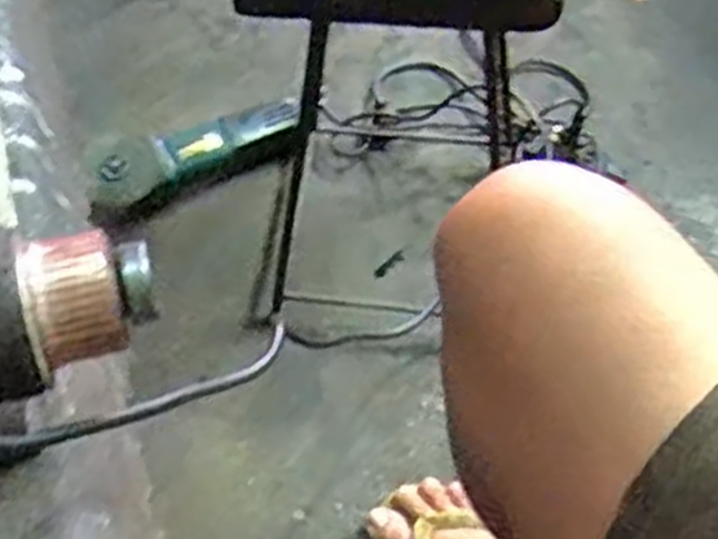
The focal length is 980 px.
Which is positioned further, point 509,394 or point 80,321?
point 509,394

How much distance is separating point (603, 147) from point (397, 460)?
0.482 m

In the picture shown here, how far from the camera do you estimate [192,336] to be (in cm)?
108.9

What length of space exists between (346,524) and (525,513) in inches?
18.17

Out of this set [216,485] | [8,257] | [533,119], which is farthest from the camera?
[533,119]

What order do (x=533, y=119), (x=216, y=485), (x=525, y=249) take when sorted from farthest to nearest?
(x=533, y=119)
(x=216, y=485)
(x=525, y=249)

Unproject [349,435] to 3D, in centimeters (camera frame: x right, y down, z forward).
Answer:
(-1.0, 17.6, 105.8)

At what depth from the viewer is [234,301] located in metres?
1.123

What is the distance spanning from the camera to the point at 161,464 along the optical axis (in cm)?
100.2

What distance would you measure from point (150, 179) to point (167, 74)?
275mm

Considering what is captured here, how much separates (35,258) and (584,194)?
0.923ft

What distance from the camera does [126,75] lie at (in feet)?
4.417

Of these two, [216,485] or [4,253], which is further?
[216,485]

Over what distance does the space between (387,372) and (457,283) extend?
0.575 meters

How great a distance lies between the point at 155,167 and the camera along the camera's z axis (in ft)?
3.688

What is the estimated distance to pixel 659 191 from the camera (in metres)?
1.264

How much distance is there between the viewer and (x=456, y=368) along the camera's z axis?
55.0 centimetres

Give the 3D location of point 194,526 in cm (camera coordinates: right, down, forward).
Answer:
(-16.1, 25.1, 97.3)

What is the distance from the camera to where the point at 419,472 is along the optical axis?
101.2cm

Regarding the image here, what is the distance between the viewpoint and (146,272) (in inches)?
14.61

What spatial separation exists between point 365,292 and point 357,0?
451mm

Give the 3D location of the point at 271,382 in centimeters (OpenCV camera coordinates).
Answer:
(-9.6, 12.3, 108.0)

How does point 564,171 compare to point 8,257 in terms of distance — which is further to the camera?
point 564,171
